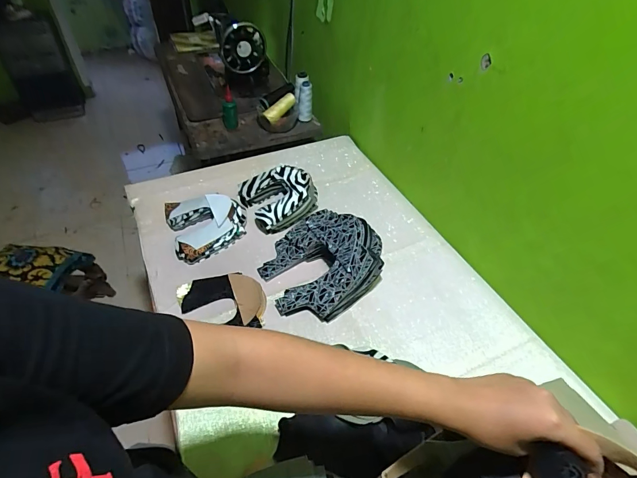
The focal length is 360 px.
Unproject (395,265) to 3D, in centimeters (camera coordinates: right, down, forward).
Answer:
(15.1, 5.2, 73.9)

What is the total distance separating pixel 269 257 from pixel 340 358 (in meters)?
0.416

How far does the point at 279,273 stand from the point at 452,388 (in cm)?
41.6

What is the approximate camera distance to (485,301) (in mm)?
689

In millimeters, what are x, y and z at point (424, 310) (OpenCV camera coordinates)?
(186, 128, 665)

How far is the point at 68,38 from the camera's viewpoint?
2.027 m

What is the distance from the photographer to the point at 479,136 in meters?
0.654

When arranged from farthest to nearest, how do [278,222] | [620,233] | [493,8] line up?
[278,222] > [493,8] > [620,233]

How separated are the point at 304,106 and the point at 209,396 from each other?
92.1 centimetres

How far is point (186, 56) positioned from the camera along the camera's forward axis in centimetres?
128.4

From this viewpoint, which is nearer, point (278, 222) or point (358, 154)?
point (278, 222)

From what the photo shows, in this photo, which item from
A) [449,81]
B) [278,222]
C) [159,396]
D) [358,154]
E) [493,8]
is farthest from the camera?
[358,154]

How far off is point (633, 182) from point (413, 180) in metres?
0.437

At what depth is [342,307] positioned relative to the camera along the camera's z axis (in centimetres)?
64.5

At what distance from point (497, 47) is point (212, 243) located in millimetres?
580

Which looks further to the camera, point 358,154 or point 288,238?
point 358,154

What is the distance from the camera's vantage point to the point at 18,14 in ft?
5.465

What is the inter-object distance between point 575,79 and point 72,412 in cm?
62.8

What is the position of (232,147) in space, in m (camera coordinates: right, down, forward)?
(-0.243, -0.257, 1.001)

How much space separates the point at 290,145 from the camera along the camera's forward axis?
0.999 m

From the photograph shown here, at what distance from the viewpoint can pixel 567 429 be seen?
0.310 m

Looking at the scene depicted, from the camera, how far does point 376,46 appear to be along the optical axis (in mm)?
870

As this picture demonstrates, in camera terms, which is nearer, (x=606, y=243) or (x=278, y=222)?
(x=606, y=243)
